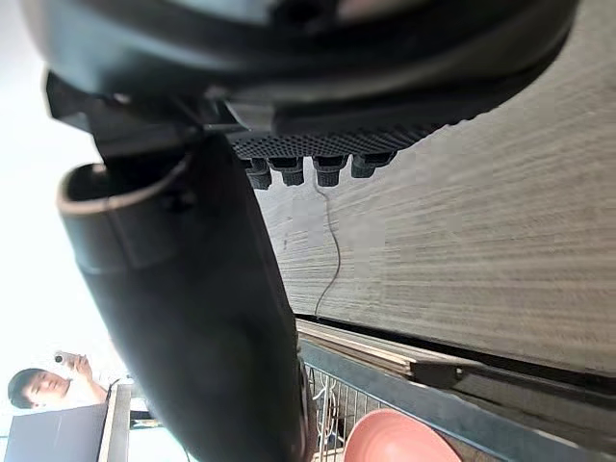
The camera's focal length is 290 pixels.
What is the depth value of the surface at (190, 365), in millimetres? The surface at (190, 365) sits about 54 millimetres away.
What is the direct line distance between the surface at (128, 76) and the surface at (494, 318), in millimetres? approx 753 millimetres
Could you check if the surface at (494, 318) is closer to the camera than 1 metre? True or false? True.
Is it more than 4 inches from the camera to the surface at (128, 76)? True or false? False.
